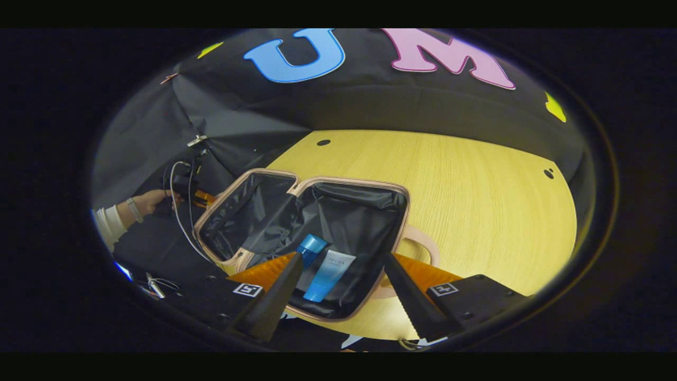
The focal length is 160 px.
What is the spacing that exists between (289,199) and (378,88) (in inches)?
17.61

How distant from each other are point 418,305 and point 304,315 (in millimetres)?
205

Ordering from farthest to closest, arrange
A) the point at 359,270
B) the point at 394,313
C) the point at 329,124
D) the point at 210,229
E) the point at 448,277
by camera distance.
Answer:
the point at 329,124
the point at 210,229
the point at 359,270
the point at 394,313
the point at 448,277

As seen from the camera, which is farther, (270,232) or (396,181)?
(396,181)

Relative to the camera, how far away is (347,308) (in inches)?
7.75

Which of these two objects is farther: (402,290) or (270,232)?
(270,232)

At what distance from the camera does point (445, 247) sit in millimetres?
228

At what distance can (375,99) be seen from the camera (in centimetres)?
39.2

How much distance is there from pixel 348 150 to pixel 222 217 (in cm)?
45.0

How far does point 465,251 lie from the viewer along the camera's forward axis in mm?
207

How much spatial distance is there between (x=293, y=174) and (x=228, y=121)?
39.7 cm

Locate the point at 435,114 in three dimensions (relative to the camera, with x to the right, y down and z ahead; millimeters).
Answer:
(306, -320, 351)

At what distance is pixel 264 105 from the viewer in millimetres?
408

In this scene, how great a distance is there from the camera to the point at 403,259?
12.6 centimetres

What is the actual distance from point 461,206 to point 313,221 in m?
0.331

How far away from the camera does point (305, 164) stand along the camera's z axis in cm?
49.2

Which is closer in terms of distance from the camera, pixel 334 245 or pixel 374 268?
pixel 374 268

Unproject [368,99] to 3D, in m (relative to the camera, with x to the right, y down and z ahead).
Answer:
(0.097, -0.381, 0.402)

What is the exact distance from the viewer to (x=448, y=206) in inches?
10.94

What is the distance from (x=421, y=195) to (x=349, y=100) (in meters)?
0.418

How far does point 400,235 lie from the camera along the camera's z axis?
0.217 metres

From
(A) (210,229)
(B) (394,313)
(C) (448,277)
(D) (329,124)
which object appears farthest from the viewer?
(D) (329,124)

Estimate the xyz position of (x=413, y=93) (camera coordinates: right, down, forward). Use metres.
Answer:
(0.221, -0.368, 0.312)
